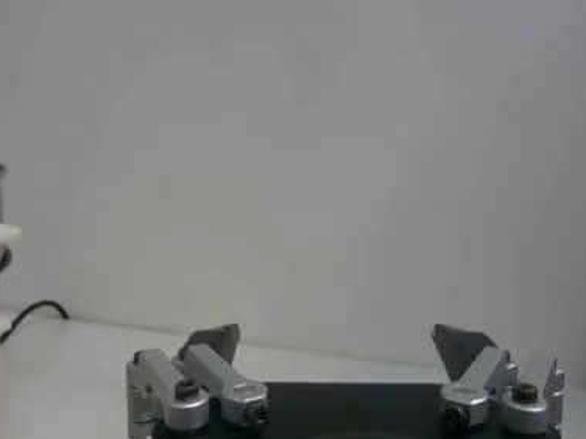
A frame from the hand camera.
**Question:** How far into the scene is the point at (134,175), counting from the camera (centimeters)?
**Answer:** Close to 62.4 centimeters.

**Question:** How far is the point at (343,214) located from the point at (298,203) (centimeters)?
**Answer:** Roughly 5.3 centimeters.

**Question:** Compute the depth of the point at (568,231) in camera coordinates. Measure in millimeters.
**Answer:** 540 millimeters or so.

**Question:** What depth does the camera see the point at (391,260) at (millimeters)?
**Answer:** It's about 580 millimeters away.

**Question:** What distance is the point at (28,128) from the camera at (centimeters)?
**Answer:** Around 65.0 centimeters.

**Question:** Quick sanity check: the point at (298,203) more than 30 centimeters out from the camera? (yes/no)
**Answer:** yes

